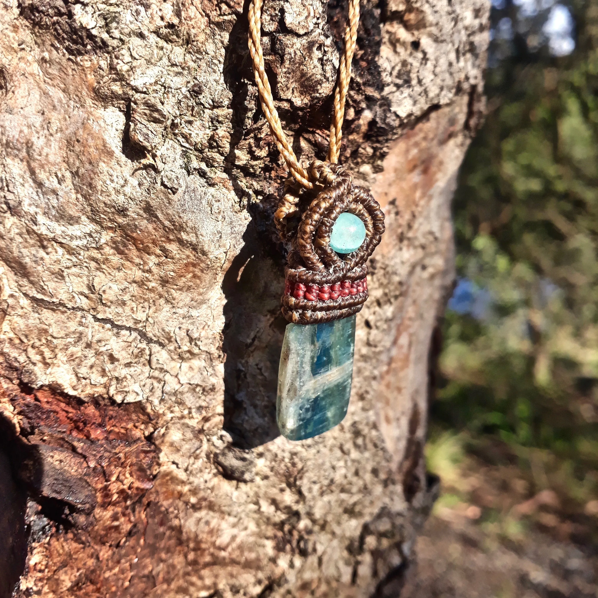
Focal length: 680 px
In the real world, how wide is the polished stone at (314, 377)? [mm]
about 15 millimeters
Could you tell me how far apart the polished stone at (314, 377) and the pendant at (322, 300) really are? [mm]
about 17 millimeters
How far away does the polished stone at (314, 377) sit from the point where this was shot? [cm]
about 13.9 centimeters
